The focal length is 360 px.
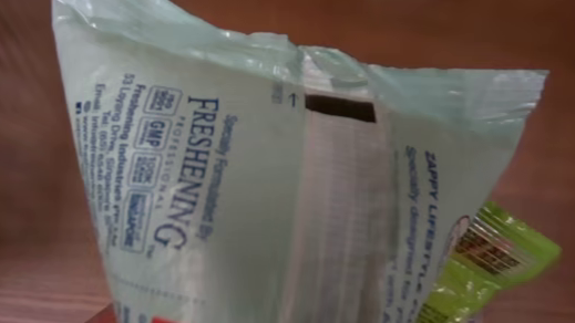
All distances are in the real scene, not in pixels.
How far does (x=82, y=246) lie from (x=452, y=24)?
1.385 feet

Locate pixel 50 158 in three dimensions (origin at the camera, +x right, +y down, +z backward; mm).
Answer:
(-211, -3, -304)

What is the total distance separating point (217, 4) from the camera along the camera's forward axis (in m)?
0.335

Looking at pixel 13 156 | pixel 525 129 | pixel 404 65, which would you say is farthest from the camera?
pixel 525 129

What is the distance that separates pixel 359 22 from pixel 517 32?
177 millimetres

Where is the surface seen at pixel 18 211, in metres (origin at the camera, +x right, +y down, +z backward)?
(-0.239, 0.045, -0.299)

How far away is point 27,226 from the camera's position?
30.1 cm

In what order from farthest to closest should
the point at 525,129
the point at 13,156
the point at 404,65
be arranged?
the point at 525,129 > the point at 404,65 > the point at 13,156

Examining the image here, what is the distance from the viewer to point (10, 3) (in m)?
0.298

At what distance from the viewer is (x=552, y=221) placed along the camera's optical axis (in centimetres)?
41.0

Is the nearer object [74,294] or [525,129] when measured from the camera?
[74,294]

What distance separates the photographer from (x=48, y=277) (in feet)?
0.999

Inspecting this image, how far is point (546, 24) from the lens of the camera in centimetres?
40.6

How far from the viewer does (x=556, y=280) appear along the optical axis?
1.355 feet

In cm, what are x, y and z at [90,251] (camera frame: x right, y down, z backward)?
(-17.9, 8.2, -31.1)

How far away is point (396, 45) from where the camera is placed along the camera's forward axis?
37.1 cm

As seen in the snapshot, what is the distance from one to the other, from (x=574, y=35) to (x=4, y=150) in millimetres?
584

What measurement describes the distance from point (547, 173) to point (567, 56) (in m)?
0.128

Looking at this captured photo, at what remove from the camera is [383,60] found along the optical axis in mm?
368

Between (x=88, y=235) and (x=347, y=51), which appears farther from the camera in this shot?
(x=347, y=51)

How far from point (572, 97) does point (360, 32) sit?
0.250m

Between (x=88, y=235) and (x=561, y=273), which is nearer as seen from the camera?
(x=88, y=235)

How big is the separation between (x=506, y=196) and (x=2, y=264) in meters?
0.500
